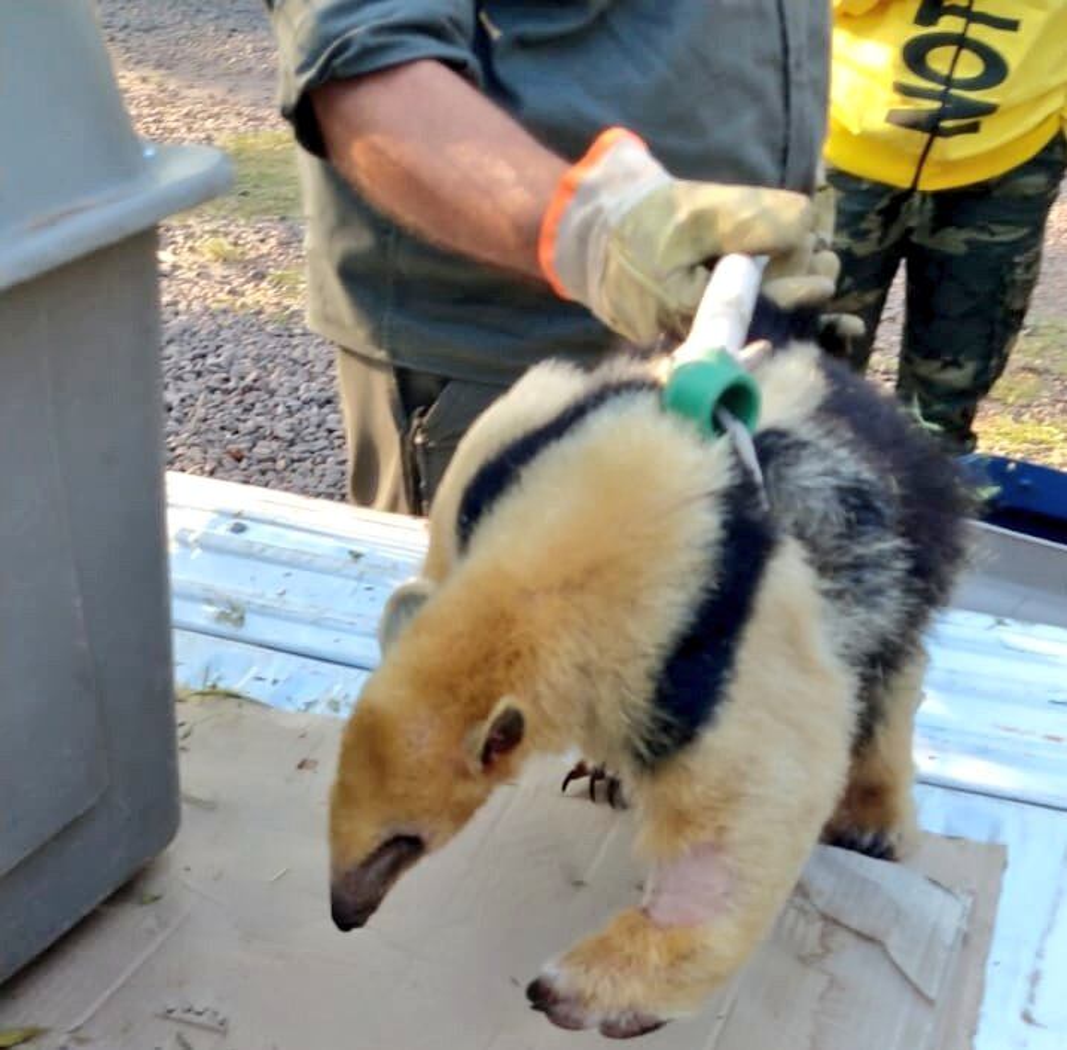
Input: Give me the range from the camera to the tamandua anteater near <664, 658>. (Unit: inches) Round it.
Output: 62 inches.
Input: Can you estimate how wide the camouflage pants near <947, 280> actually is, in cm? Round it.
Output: 31 centimeters.
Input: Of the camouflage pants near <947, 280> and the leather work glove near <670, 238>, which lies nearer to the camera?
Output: The leather work glove.
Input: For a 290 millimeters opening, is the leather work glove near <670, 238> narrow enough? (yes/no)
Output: Yes.
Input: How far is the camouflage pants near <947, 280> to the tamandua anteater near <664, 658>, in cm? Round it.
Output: 184 centimeters.
